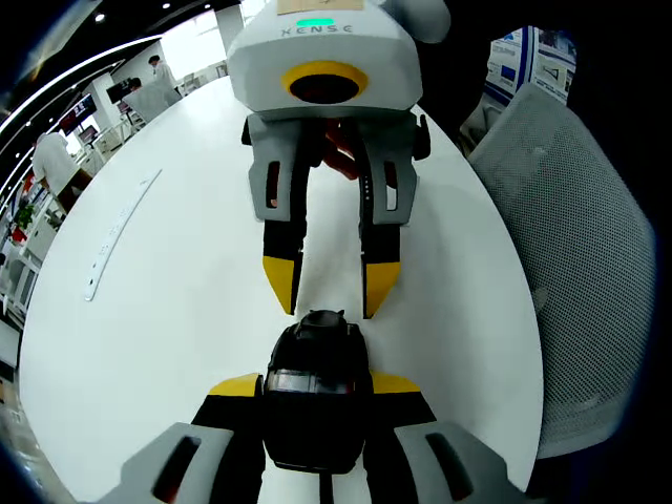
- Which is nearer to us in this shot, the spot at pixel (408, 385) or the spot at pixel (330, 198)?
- The spot at pixel (408, 385).
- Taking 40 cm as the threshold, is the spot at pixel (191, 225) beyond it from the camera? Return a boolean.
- False
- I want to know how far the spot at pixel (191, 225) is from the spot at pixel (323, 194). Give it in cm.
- Approx. 17.1 cm.
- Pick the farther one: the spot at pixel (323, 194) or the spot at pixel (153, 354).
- The spot at pixel (323, 194).
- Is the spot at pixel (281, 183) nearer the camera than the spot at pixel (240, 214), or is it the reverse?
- The spot at pixel (281, 183).
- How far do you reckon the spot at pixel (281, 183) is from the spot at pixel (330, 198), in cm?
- Approx. 13.0 cm.
